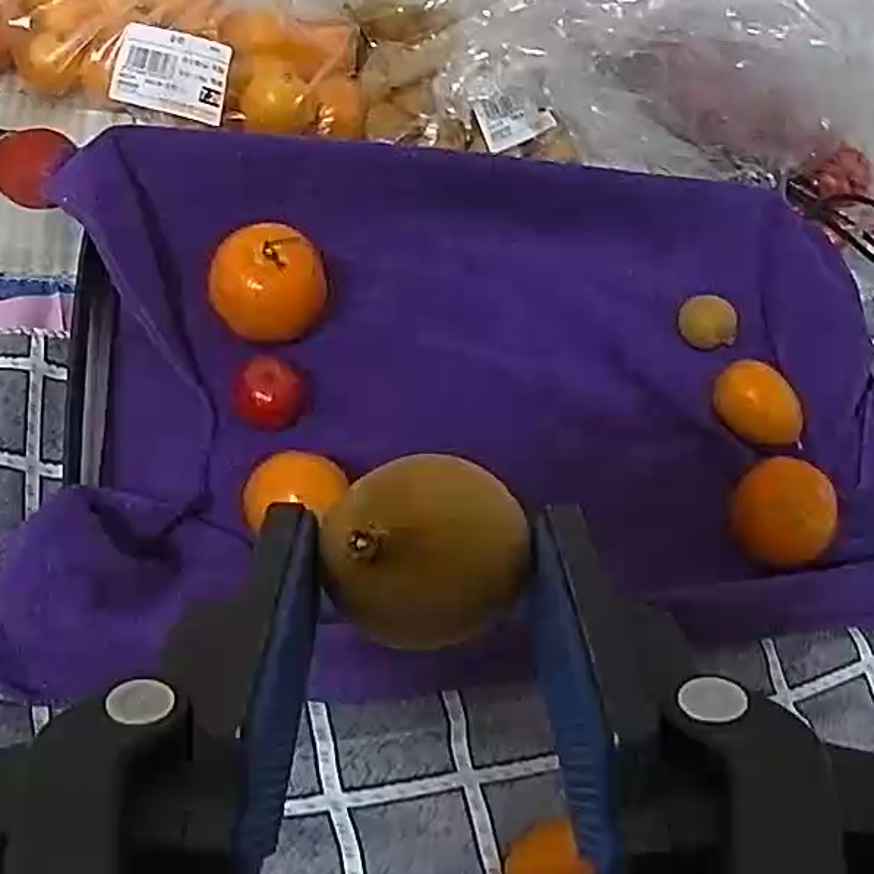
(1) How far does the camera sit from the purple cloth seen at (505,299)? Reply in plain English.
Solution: 37.9 centimeters or so.
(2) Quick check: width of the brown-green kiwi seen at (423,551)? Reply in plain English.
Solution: That'd be about 2.6 centimeters.
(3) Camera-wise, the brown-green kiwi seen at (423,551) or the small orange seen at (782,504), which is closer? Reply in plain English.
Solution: I'd say the brown-green kiwi.
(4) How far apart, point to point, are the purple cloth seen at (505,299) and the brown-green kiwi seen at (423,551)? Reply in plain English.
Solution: About 27.6 centimeters apart.
